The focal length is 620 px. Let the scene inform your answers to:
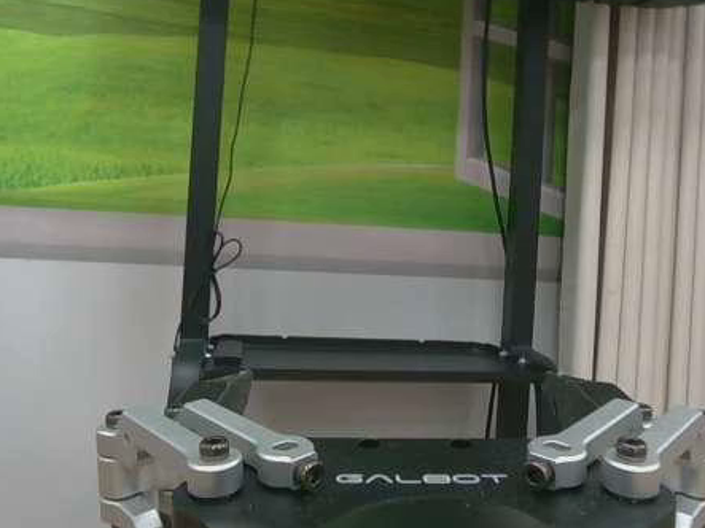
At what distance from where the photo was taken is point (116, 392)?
1.06 m

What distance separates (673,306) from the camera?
103.0 centimetres

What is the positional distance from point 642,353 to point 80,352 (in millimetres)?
933

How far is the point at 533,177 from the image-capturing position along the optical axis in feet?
3.31

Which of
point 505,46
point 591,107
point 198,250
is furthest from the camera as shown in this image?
point 505,46

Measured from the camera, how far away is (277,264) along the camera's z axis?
108.3 cm

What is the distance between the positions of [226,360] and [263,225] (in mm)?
290

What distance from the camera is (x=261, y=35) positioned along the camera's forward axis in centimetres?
105.5

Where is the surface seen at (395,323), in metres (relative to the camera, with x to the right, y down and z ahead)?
(0.077, 0.106, 1.116)

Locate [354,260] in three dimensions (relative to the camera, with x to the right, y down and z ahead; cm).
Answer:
(0.3, -0.7, 110.0)

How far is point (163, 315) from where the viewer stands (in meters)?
1.06

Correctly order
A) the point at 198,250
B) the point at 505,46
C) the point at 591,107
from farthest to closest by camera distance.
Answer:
the point at 505,46 → the point at 591,107 → the point at 198,250

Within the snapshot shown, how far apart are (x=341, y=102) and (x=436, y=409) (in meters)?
0.57

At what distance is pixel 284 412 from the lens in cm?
110.2

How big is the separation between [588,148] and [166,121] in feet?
2.31

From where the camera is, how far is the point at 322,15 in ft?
3.50

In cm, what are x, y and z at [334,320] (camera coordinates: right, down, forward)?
(-3.0, 9.9, 110.2)

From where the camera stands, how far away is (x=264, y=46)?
1057 mm

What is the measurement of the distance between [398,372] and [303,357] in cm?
14.5

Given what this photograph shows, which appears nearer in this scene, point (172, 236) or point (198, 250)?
point (198, 250)

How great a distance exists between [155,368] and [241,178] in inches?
13.85

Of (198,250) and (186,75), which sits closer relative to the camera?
(198,250)
